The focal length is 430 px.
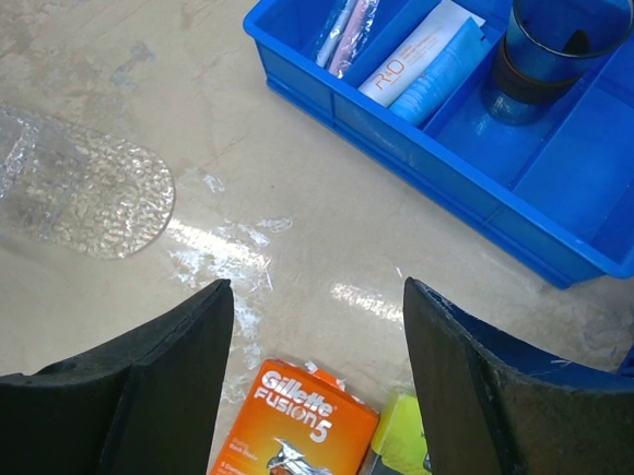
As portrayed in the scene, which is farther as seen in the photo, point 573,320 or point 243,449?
point 573,320

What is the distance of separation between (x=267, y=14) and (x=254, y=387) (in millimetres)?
303

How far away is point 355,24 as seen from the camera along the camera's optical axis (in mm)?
388

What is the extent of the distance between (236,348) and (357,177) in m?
0.187

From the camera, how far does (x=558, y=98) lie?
35.2 centimetres

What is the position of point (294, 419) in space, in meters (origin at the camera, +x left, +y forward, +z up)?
(0.017, 0.328, -0.140)

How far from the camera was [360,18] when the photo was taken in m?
0.387

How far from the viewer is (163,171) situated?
16.34 inches

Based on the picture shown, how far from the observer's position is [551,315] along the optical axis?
1.157 ft

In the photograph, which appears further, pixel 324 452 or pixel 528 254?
pixel 528 254

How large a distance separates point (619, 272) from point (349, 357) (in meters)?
0.204

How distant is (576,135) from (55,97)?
519 mm

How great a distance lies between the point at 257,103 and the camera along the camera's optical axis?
1.400 ft

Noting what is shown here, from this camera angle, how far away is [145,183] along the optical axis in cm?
41.3

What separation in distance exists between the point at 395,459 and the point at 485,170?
25.1 cm

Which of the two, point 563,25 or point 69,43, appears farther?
point 69,43

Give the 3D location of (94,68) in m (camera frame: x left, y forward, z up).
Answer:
(0.236, 0.454, 0.180)

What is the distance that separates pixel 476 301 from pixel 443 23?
26.6 centimetres

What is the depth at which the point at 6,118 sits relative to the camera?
44.5cm

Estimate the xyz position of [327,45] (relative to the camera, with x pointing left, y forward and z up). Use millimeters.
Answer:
(-10, 401, 180)

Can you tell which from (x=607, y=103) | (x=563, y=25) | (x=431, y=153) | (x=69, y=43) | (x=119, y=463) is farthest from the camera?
(x=69, y=43)

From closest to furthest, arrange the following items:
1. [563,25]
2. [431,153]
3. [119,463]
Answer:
1. [119,463]
2. [431,153]
3. [563,25]

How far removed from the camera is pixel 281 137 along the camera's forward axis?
0.415 m
